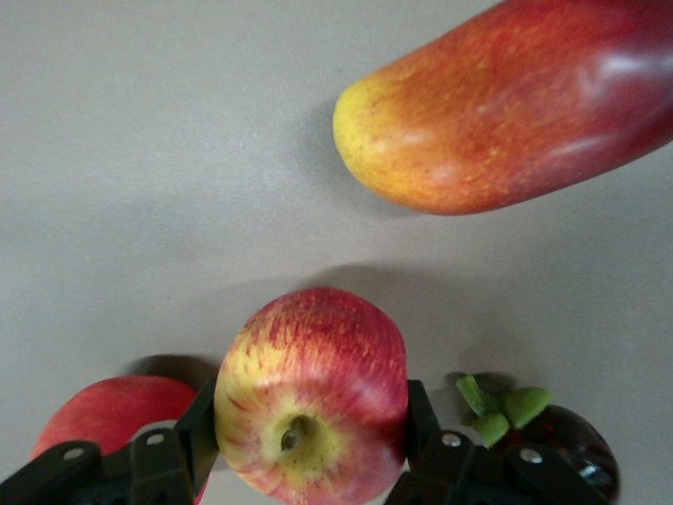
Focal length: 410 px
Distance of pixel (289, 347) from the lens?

12.5 centimeters.

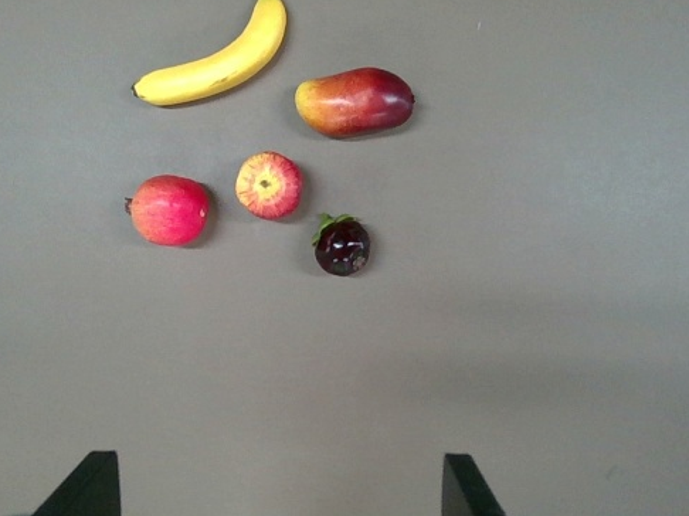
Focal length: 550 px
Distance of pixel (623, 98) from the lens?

61.3 centimeters.

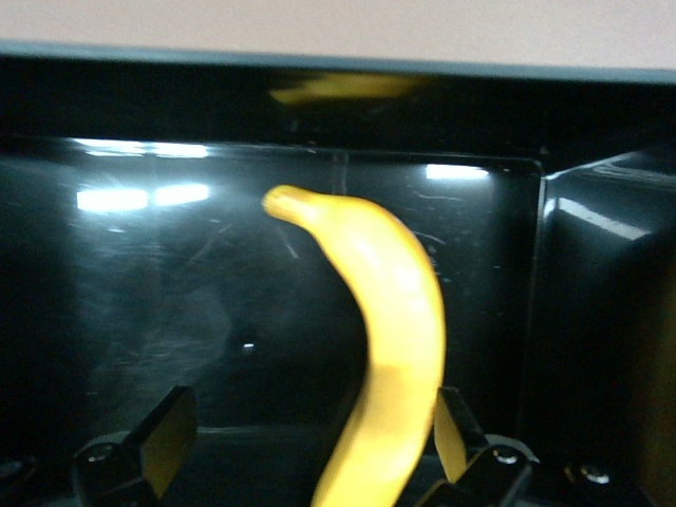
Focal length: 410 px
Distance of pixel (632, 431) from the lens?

15.6 centimeters.

